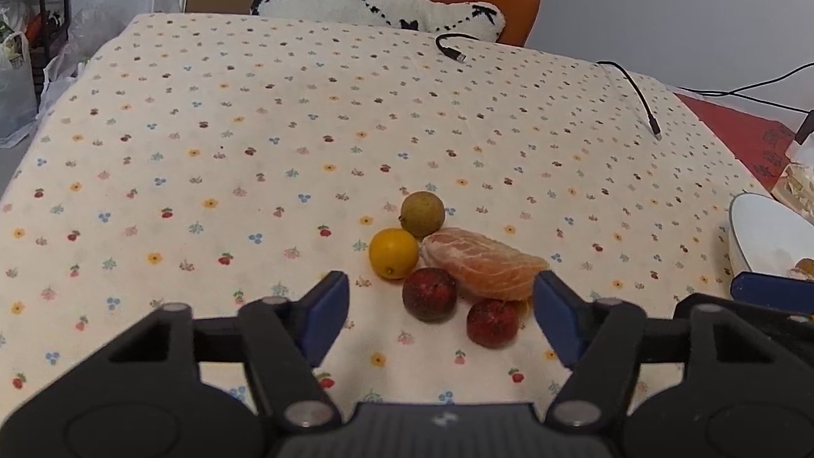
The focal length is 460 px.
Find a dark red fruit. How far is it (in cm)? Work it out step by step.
Location: (428, 294)
Edge pixels: (402, 296), (457, 296)
Size in the image = 457 - 402 = 55 px
Real size ≈ 2.6 cm
Distance from the camera = focal length * real size / size in the image = 460 * 2.6 / 55 = 21.7 cm
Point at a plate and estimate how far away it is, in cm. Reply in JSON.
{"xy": [774, 234], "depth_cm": 34.8}
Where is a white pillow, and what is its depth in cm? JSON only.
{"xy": [375, 4], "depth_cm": 79.9}
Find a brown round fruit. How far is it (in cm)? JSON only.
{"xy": [422, 213], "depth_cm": 24.4}
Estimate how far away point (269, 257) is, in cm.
21.6
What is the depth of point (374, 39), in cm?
46.8
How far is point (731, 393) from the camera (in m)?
0.056
